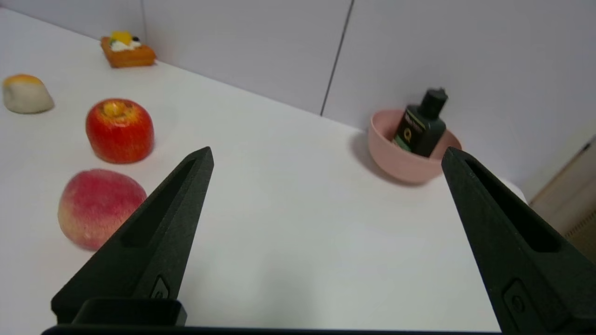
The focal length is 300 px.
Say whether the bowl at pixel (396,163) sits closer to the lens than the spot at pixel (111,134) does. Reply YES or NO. NO
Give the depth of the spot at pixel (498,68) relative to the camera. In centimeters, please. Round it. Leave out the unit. 46
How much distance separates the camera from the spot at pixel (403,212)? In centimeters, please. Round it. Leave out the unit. 43
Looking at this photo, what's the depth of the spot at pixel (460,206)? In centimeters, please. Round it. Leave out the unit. 10
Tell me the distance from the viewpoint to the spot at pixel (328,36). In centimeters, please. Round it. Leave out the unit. 51
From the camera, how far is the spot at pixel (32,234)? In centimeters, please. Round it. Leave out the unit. 30
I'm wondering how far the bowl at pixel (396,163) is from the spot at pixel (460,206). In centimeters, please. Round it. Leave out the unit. 35
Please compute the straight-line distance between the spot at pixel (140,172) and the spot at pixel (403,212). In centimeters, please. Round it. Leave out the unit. 36
